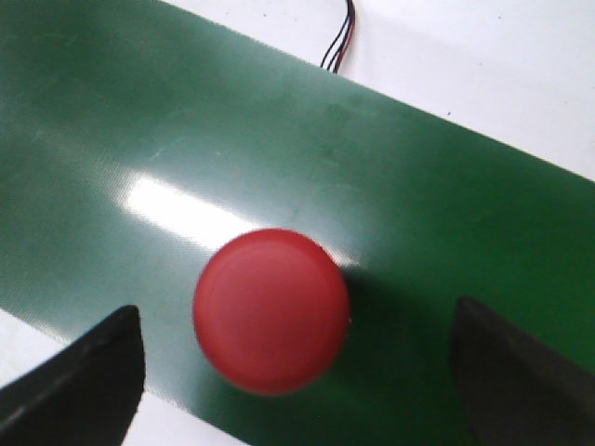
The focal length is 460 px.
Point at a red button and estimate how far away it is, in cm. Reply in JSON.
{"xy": [271, 308], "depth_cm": 10.6}
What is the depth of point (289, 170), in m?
0.188
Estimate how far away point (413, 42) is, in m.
0.269
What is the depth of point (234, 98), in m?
0.194
